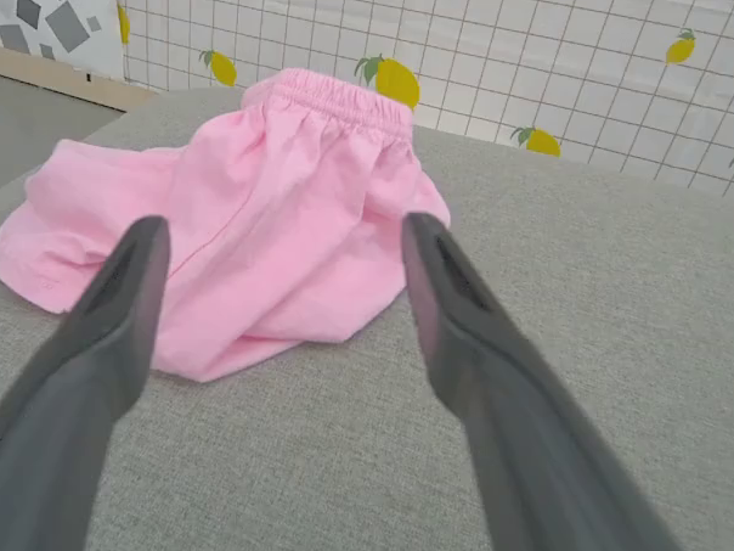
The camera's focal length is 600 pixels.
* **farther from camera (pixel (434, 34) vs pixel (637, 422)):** pixel (434, 34)
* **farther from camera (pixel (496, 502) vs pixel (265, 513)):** pixel (265, 513)
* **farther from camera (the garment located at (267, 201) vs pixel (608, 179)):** pixel (608, 179)
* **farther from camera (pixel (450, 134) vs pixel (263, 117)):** pixel (450, 134)
